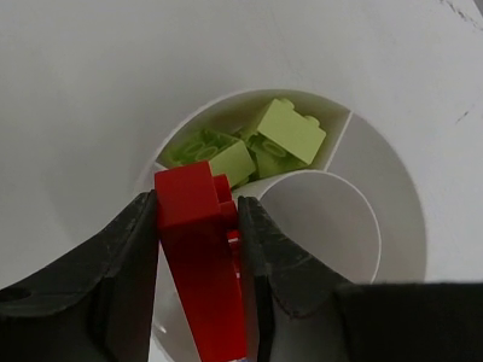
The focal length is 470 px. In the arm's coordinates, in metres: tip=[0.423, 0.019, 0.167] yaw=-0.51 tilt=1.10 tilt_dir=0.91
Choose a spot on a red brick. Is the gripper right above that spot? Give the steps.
Red brick: at (203, 268)
Where the gripper would land: (197, 205)
Error right in the picture ≈ 0.000 m
Error up in the picture ≈ -0.019 m
Picture right, in the arm's axes = (cos(yaw), sin(yaw)) = (cos(-0.51), sin(-0.51)) = (0.873, -0.488)
Picture up, in the arm's axes = (-sin(yaw), cos(yaw)) = (0.488, 0.873)
Move = error right * picture right + error up * picture up = 0.000 * (0.873, -0.488) + (-0.019) * (0.488, 0.873) = (-0.009, -0.017) m
Goal = tip + move = (0.423, 0.019) + (-0.009, -0.017) = (0.414, 0.002) m
Distance to move = sqrt((-0.009)^2 + (-0.017)^2) = 0.019 m
Lined up (within 0.02 m)? 0.019 < 0.02, so yes
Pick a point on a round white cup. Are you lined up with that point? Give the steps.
Round white cup: at (394, 220)
Where the gripper would land: (197, 205)
Error right in the picture ≈ 0.120 m
Error up in the picture ≈ 0.000 m
Picture right, in the arm's axes = (cos(yaw), sin(yaw)) = (cos(-0.51), sin(-0.51)) = (0.873, -0.488)
Picture up, in the arm's axes = (-sin(yaw), cos(yaw)) = (0.488, 0.873)
Move = error right * picture right + error up * picture up = 0.120 * (0.873, -0.488) + 0.000 * (0.488, 0.873) = (0.105, -0.059) m
Goal = tip + move = (0.423, 0.019) + (0.105, -0.059) = (0.528, -0.040) m
Distance to move = sqrt(0.105^2 + (-0.059)^2) = 0.120 m
Lined up (within 0.02 m)? 0.120 >= 0.02, so no
